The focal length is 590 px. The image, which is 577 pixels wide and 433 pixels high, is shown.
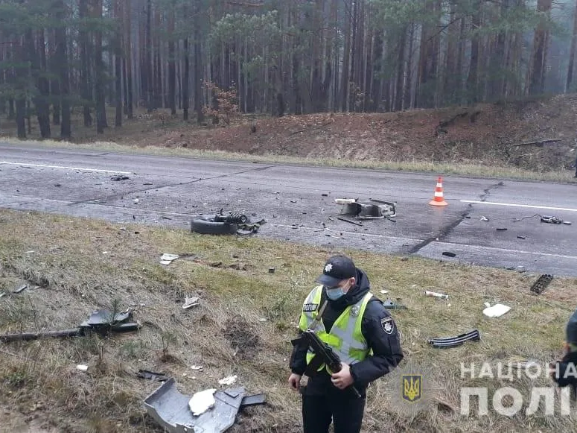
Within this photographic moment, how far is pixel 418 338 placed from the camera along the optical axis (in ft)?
18.2

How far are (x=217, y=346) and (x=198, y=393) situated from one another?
873 mm

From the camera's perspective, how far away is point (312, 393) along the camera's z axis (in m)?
3.58

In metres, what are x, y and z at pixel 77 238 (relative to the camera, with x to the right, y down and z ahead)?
(-3.07, 0.31, 8.68)

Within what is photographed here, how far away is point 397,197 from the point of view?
13.2 metres

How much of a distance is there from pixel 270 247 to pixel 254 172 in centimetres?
833

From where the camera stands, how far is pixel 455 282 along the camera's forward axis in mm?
7147

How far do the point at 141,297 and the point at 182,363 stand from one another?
1386 millimetres

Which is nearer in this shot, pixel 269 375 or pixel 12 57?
pixel 269 375

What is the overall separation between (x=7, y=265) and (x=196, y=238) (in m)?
2.79

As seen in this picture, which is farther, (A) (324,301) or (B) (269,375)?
(B) (269,375)

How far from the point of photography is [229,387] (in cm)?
483

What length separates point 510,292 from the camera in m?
6.77

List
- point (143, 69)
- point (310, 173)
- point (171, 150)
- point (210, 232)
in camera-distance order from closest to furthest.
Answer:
1. point (210, 232)
2. point (310, 173)
3. point (171, 150)
4. point (143, 69)

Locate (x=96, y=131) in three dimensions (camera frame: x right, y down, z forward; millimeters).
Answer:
(-14329, -6341, 44446)

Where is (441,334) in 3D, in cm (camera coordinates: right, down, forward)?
(149, 114, 565)

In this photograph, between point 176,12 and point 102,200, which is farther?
point 176,12

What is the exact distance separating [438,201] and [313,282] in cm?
625

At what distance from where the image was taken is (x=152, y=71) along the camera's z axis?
2209 inches

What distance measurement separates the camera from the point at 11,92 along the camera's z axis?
35773mm

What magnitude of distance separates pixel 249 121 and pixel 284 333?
32.9 metres

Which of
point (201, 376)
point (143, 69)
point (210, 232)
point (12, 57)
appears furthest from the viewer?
point (143, 69)

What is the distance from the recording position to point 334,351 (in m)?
3.42
